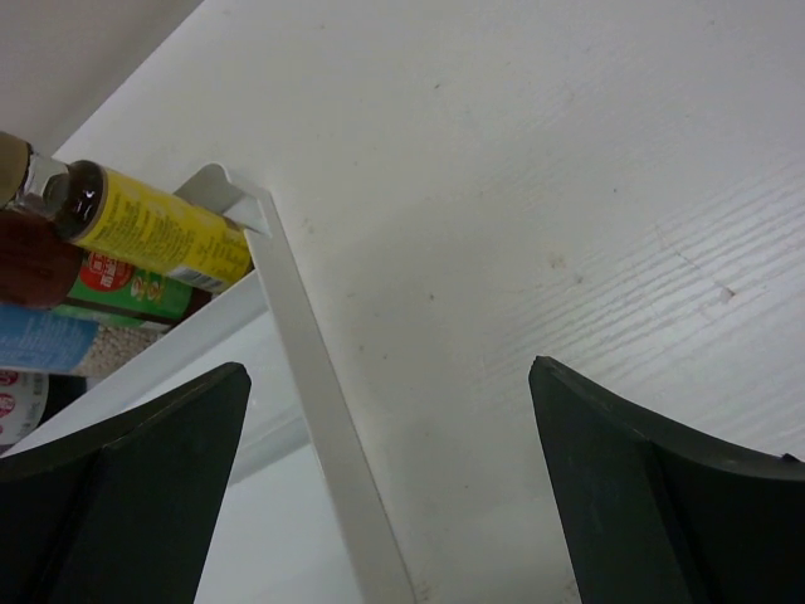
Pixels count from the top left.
quick check: the tan cap left or right of the tool tip
Left
How far ahead of the fingertips is the tan cap, measured along the gripper's pointing direction?
About 8.2 cm
